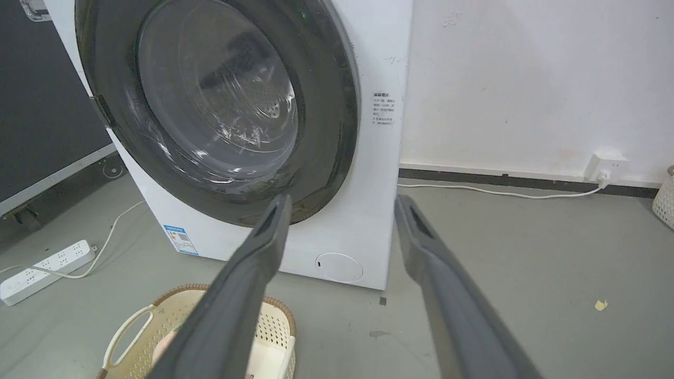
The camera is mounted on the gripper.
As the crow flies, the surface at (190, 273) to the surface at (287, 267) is 296 mm.
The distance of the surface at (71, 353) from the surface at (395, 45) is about 916 mm.
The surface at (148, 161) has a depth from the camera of 499 mm.
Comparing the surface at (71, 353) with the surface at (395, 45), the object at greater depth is the surface at (71, 353).
